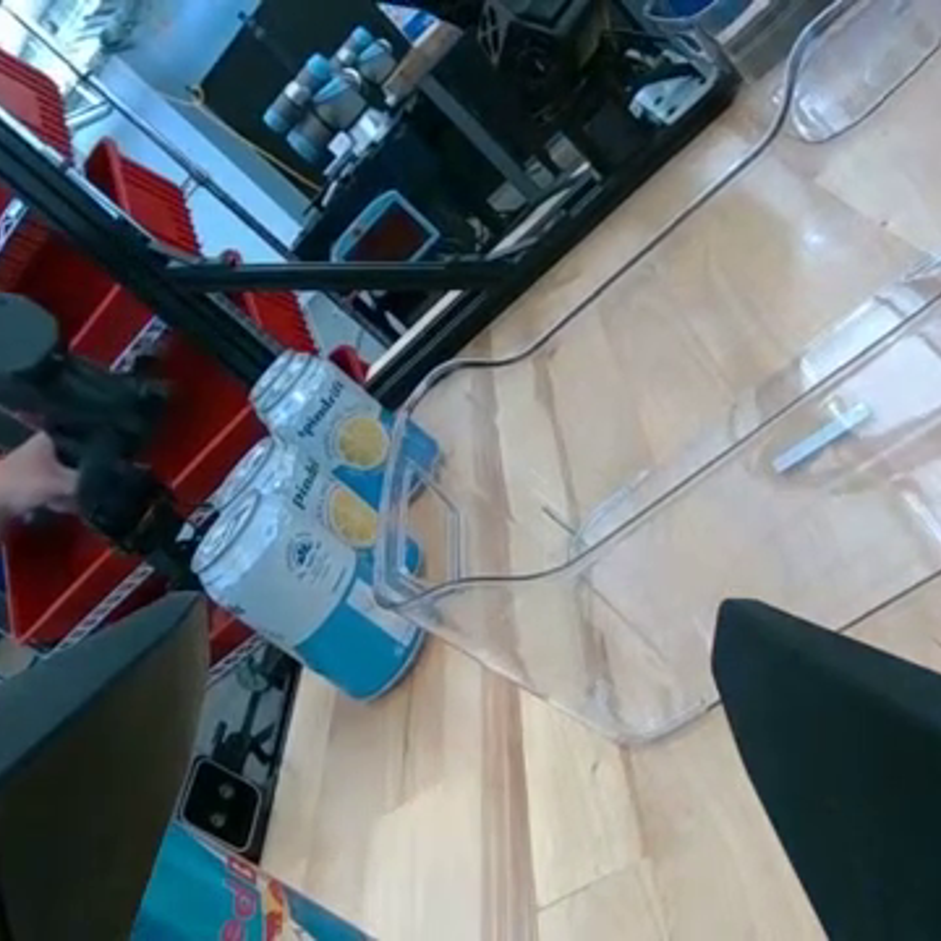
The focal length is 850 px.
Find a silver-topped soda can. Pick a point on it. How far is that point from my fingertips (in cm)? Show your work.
Where the fingertips would meet: pixel (466, 619), depth ≈ 10.9 cm
Silver-topped soda can: pixel (273, 565), depth ≈ 42.5 cm
Ahead = object depth - fingertip depth = 42.5 - 10.9 = 31.6 cm
Right of the fingertips ≈ -6.6 cm
Down from the fingertips ≈ 2.7 cm
Total distance = √(ahead² + right² + down²) = √(31.6² + (-6.6)² + 2.7²) = 32.4 cm
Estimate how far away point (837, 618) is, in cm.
26.7
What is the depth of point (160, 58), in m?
3.678
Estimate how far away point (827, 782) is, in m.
0.083
